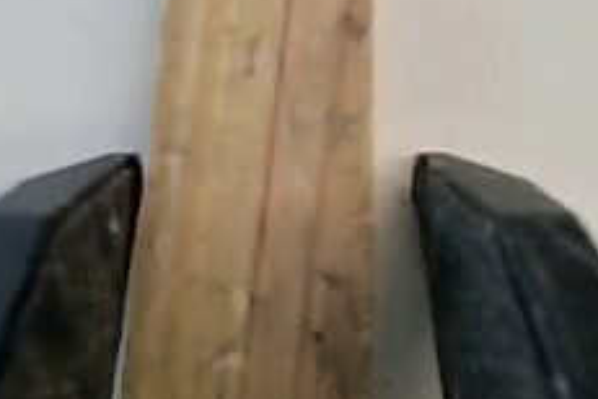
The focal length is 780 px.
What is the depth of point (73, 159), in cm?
10.9
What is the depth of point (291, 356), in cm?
8.8
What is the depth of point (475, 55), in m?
0.110
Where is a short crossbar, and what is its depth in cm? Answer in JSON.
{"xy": [273, 68], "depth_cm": 9.7}
